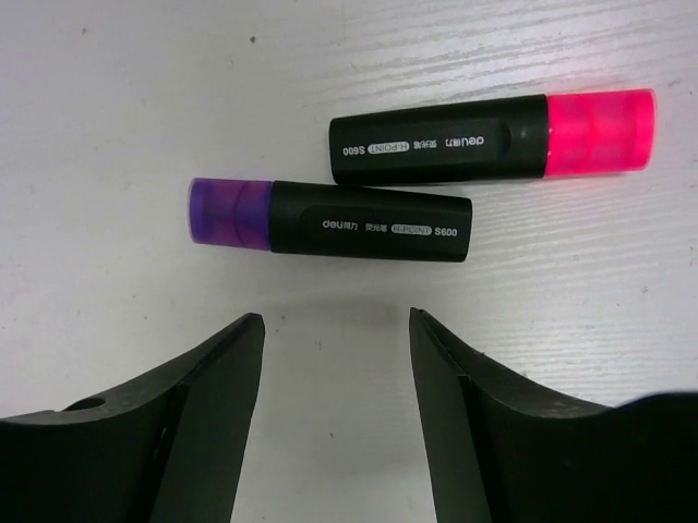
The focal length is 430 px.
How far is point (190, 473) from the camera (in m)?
0.082
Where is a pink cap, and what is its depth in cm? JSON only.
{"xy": [602, 131], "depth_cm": 13.6}
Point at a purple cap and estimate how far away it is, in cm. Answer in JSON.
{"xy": [229, 209], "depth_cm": 16.0}
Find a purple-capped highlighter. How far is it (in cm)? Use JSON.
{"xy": [277, 217], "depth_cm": 15.7}
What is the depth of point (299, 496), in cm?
20.5
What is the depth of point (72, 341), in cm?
20.2
